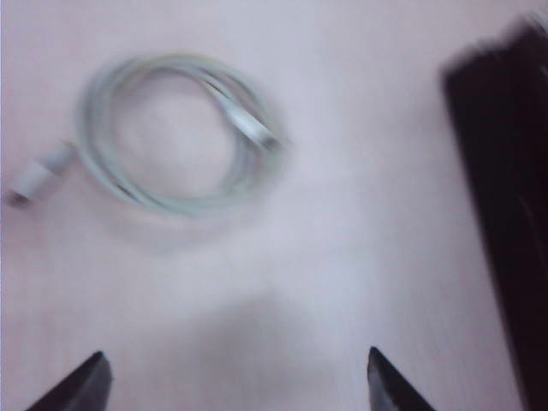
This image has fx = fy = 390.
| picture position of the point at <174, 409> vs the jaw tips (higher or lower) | lower |
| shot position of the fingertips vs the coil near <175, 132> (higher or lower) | lower |
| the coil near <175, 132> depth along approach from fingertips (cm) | 10 |
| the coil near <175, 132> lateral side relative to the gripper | left |
